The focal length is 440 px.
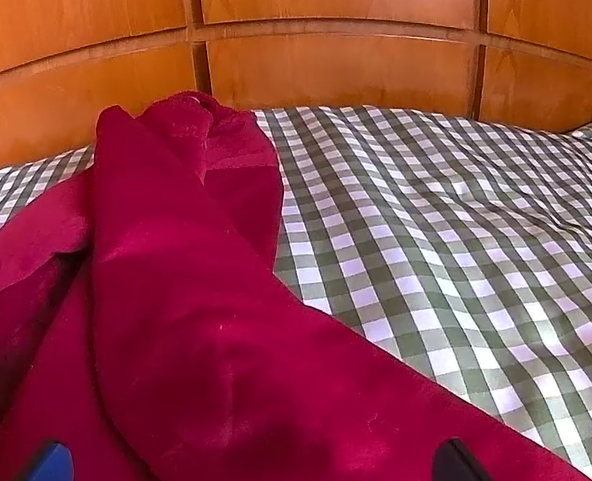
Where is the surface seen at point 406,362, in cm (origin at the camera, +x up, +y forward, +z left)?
(-6.4, 22.4, -6.1)

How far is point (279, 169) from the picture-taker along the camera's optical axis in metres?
0.412

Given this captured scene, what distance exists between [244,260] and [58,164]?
369 mm

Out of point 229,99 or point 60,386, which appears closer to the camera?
point 60,386

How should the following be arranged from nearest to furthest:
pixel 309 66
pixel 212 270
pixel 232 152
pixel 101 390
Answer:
pixel 101 390
pixel 212 270
pixel 232 152
pixel 309 66

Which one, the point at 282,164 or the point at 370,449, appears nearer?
the point at 370,449

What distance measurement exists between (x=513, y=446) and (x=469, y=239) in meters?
0.186

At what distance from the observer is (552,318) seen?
254mm

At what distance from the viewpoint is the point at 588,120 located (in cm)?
64.4

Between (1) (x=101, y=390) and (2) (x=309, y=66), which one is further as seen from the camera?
(2) (x=309, y=66)

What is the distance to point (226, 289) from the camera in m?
0.249

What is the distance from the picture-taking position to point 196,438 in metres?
0.173

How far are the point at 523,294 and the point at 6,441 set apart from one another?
0.333m

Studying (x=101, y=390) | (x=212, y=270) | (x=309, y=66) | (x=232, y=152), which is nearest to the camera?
(x=101, y=390)

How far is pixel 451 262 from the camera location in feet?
0.994

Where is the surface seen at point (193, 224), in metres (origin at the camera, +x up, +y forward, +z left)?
(0.012, 0.287, 0.068)

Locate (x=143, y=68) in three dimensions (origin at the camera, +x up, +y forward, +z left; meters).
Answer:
(0.240, 0.528, 0.194)

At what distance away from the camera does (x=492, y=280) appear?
0.287 meters

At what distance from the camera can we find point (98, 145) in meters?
0.338

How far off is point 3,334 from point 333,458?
0.723 feet

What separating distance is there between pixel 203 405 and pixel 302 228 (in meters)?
0.180

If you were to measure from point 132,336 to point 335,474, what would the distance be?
134mm

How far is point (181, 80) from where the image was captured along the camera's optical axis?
0.549 metres
